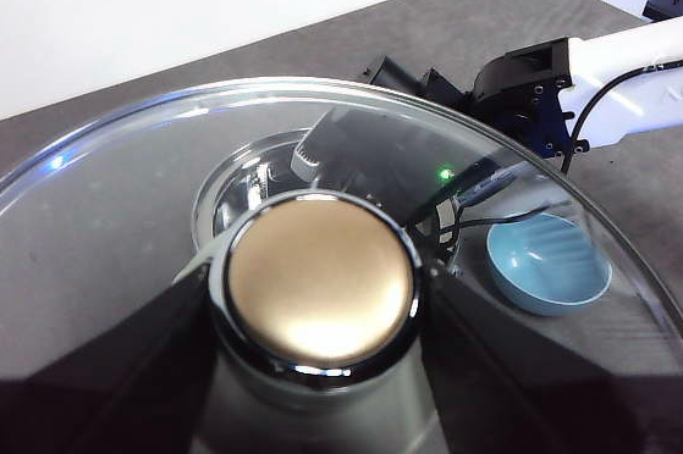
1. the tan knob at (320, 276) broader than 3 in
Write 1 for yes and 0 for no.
0
